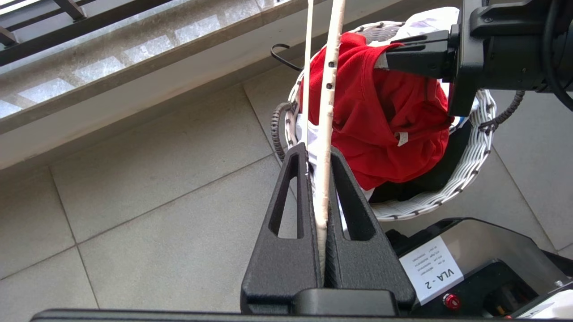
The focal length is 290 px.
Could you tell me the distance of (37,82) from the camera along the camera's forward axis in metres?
0.60

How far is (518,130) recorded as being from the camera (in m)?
0.91

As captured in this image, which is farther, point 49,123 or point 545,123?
point 545,123

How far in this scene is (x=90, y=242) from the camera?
2.709 ft

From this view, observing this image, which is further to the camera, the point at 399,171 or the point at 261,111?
the point at 261,111

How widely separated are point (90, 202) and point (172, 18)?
572 millimetres

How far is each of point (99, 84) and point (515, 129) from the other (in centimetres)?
114.5

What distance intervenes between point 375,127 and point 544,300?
0.45 meters

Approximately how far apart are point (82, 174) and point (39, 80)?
33.0cm

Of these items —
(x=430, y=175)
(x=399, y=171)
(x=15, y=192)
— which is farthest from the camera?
(x=15, y=192)

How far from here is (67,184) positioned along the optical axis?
839 mm

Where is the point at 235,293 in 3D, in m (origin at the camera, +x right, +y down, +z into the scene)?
(-0.149, 0.368, 0.824)

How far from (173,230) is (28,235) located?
405 millimetres

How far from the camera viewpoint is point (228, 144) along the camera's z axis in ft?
2.88

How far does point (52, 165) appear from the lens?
842 mm

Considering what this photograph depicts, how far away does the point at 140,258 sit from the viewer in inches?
32.51

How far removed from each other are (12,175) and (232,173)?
0.61 meters

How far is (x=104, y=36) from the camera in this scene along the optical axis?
61.4 cm

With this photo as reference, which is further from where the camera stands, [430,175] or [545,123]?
[545,123]

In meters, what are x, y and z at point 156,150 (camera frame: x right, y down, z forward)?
(-0.388, -0.039, 0.865)

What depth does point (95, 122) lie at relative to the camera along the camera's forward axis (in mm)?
761

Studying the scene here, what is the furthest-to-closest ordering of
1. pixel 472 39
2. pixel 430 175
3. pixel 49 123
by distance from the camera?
pixel 49 123
pixel 430 175
pixel 472 39

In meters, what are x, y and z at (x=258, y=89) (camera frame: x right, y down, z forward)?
(-0.090, -0.229, 0.904)
